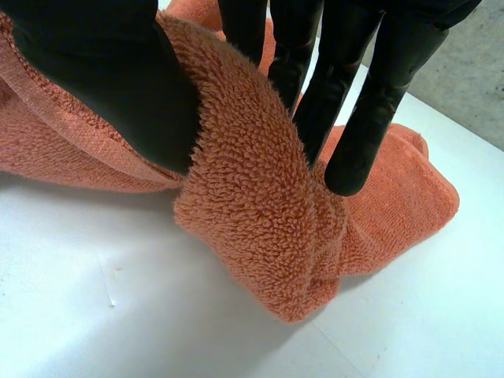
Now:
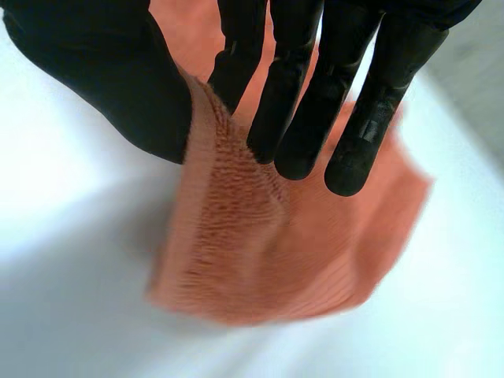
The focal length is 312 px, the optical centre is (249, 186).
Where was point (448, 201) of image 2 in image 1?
out of view
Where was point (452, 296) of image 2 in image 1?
out of view
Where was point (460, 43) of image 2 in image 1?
[492, 86]
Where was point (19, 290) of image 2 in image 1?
out of view
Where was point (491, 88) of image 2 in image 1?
out of view
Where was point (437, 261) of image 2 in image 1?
out of view
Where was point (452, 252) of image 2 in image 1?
out of view
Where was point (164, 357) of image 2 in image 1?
out of view
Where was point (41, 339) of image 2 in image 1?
out of view
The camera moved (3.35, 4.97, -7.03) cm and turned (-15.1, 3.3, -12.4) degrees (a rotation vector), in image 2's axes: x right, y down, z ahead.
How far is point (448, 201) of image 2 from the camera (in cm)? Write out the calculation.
Same point in image 1: out of view, so can't triangulate
Depth ≈ 44.2 cm
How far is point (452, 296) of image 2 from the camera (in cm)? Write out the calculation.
Same point in image 1: out of view, so can't triangulate
Depth ≈ 36.0 cm
